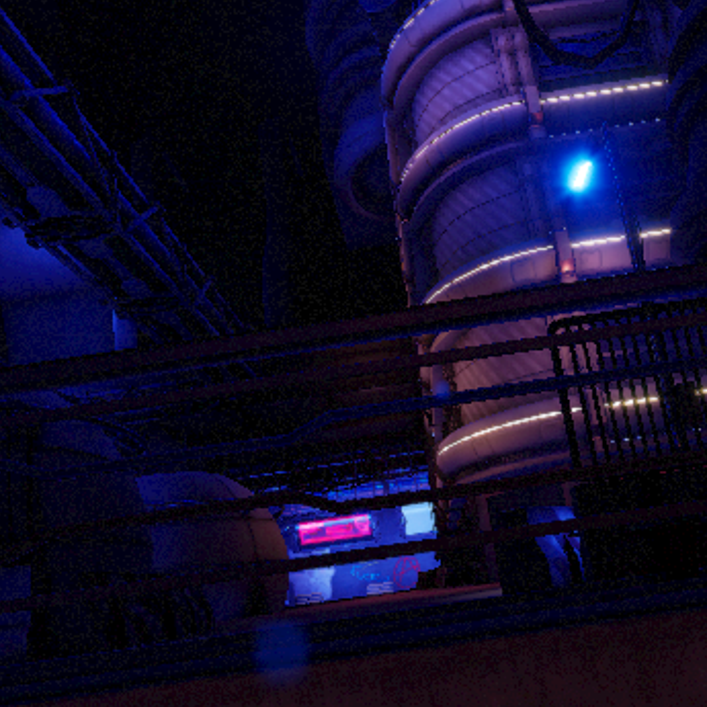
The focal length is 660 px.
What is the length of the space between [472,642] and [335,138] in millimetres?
37746

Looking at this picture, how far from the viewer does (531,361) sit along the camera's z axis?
18686mm

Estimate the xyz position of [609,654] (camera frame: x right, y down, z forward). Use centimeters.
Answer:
(83, 97, 194)

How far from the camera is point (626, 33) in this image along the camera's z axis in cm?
456

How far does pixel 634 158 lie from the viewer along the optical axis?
20408mm

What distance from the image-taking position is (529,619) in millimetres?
2154

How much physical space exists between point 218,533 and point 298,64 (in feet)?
164

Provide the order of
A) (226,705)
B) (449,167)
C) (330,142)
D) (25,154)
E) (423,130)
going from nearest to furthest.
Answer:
(226,705) < (25,154) < (449,167) < (423,130) < (330,142)

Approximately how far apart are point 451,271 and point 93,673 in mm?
20049

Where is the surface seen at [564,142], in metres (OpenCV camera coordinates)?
(6.34, -6.09, 20.05)

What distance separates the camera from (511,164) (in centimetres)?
2075

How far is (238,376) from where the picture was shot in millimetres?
32571

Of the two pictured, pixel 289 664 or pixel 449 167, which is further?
pixel 449 167

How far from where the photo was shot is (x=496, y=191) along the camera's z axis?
20700 mm

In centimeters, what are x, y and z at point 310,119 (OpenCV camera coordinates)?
(-325, -1895, 5879)

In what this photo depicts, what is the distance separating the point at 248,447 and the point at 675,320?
1724 millimetres

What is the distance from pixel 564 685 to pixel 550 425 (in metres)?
15.7

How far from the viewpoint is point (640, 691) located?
1.89m

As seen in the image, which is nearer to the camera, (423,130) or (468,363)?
(468,363)

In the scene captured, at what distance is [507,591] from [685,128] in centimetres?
763

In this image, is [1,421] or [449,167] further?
[449,167]

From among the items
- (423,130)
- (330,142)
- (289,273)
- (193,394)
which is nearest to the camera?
(193,394)

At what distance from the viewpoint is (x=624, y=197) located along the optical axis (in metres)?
8.48
